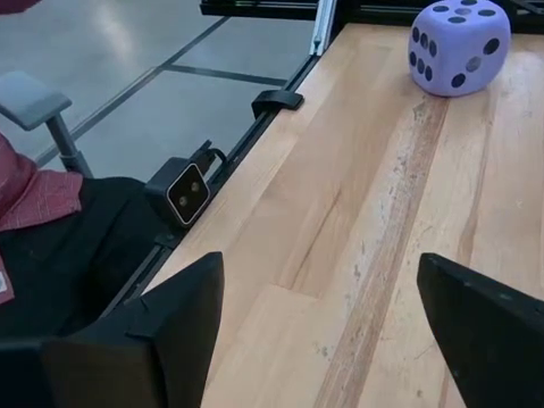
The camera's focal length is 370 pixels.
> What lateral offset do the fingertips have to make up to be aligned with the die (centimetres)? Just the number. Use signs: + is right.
16.1
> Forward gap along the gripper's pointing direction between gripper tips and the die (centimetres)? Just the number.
30.6
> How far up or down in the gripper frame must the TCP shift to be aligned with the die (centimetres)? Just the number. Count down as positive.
-8.4
